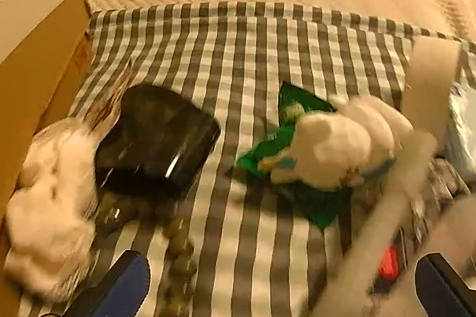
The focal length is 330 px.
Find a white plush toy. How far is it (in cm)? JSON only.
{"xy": [333, 151], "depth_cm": 14.9}
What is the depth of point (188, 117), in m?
0.151
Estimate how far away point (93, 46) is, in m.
0.276
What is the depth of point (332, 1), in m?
0.308
